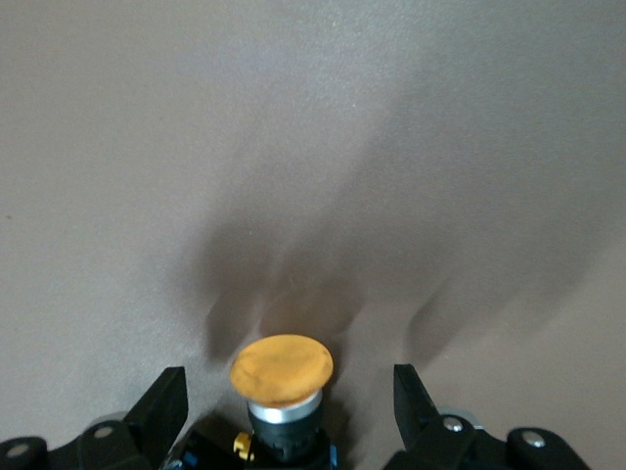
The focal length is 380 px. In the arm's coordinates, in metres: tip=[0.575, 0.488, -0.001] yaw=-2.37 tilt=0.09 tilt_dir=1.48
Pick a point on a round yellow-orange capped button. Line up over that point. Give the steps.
Round yellow-orange capped button: at (282, 372)
Spot straight below the gripper: (290, 374)
Offset right in the image ≈ 0.000 m
Offset up in the image ≈ 0.016 m
Image right, in the arm's axes = (cos(yaw), sin(yaw)) = (cos(-2.37), sin(-2.37)) = (-0.717, -0.697)
Image up, in the arm's axes = (-sin(yaw), cos(yaw)) = (0.697, -0.717)
Move = offset right × image right + offset up × image up = 0.000 × (-0.717, -0.697) + 0.016 × (0.697, -0.717) = (0.011, -0.011) m
Target = tip + move = (0.575, 0.488) + (0.011, -0.011) = (0.586, 0.477) m
Length of the move = √(0.011² + (-0.011)²) = 0.016 m
Already lined up (within 0.02 m)? 0.016 < 0.02, so yes
